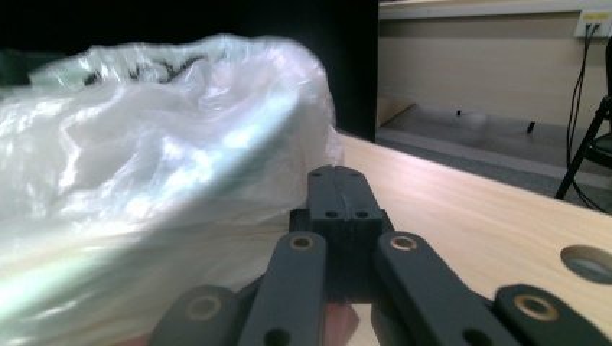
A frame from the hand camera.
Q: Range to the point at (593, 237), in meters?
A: Around 0.332 m.
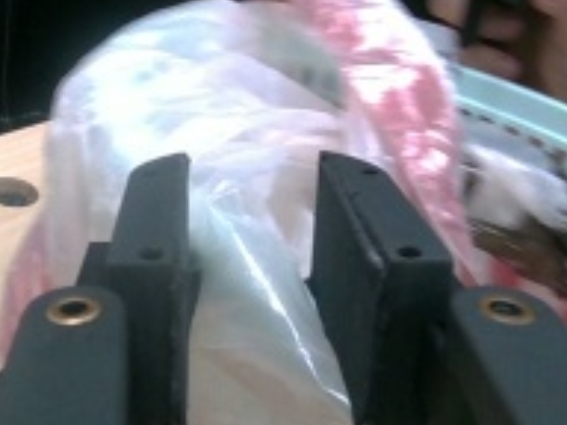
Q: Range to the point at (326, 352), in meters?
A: Around 0.099 m.
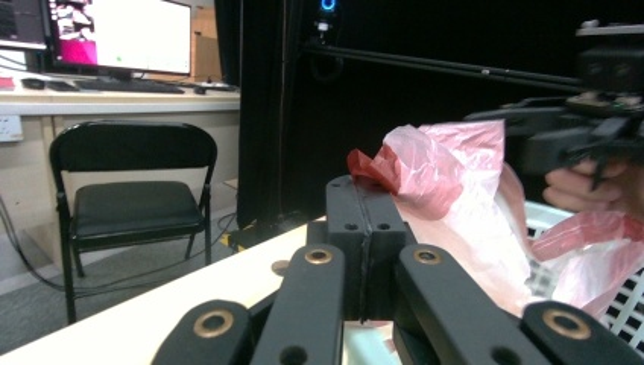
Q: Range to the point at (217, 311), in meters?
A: Around 0.058 m.
